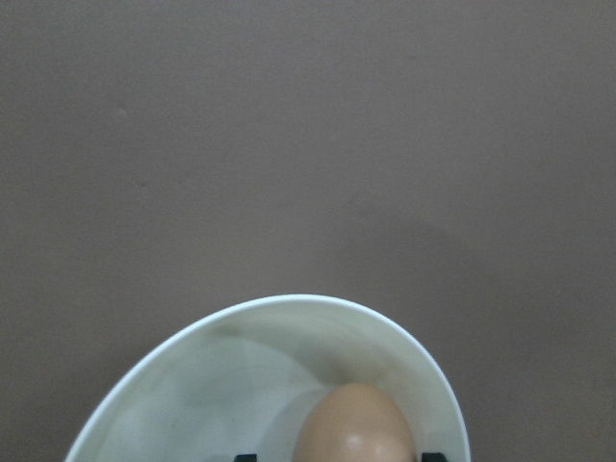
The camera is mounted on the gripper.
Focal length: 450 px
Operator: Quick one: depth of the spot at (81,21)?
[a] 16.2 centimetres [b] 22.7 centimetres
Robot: [a]
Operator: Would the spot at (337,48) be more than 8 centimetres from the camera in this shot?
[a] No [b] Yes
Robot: [b]
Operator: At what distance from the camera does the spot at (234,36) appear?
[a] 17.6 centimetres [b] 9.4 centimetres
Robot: [a]
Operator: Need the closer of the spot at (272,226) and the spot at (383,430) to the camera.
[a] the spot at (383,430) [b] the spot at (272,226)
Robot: [a]
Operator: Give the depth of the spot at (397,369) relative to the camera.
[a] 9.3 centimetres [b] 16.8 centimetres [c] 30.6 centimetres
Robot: [b]
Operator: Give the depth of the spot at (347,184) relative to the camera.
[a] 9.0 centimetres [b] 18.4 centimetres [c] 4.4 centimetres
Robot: [b]
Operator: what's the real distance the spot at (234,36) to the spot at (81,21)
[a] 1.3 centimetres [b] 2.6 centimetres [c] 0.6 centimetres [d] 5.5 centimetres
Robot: [d]
